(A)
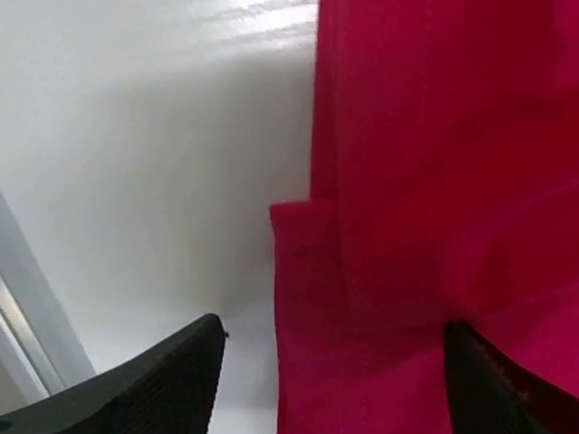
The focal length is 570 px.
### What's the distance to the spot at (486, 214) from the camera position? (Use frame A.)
12.7cm.

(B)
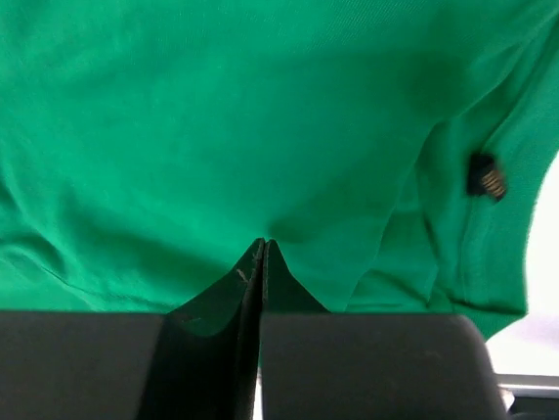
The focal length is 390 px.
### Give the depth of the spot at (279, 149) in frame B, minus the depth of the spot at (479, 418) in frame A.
4.1cm.

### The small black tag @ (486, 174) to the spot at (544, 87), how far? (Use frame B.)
3.2cm.

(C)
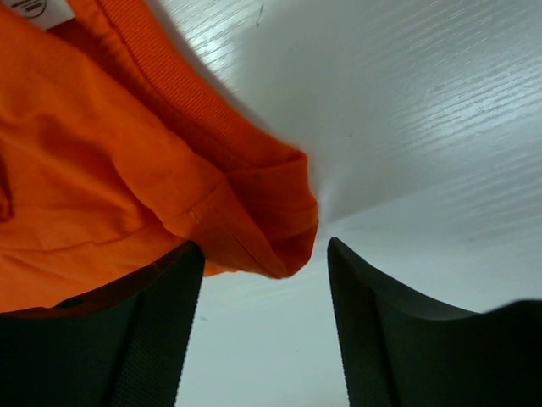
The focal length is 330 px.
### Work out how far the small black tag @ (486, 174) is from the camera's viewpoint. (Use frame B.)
13.4cm.

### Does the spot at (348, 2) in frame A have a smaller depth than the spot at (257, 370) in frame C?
Yes.

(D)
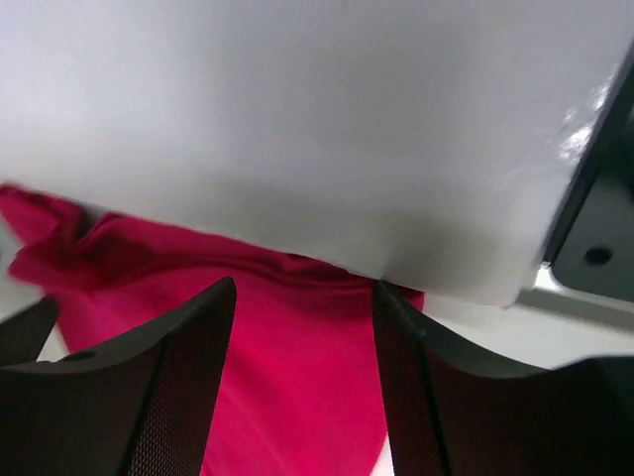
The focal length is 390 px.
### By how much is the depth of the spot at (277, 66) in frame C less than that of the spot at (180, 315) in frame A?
3.4cm.

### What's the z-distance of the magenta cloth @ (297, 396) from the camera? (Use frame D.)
18.6cm.

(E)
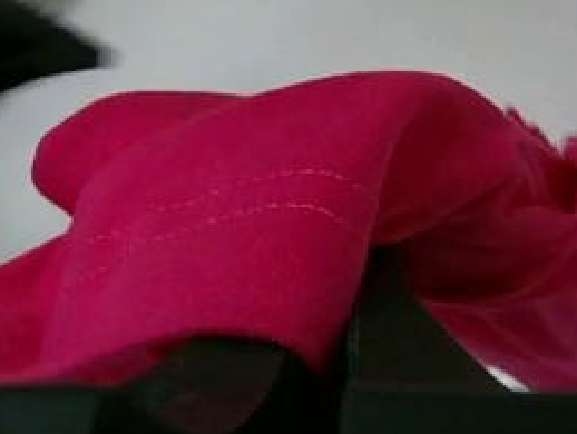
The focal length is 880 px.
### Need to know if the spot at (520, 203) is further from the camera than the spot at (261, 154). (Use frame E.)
Yes.

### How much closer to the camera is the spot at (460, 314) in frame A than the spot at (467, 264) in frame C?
2.7cm.

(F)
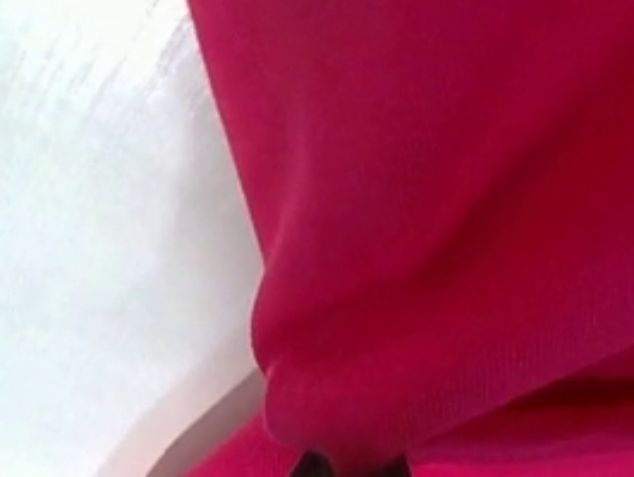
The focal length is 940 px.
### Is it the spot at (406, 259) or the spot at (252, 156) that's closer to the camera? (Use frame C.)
The spot at (252, 156).

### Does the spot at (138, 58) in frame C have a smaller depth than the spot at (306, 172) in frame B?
Yes.

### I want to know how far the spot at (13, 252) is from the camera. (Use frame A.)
17.7cm.

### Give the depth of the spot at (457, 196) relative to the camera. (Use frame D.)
11.3cm.

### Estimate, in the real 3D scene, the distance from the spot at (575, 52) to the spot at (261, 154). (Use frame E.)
52.6cm.

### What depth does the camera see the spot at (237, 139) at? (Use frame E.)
12.0cm.

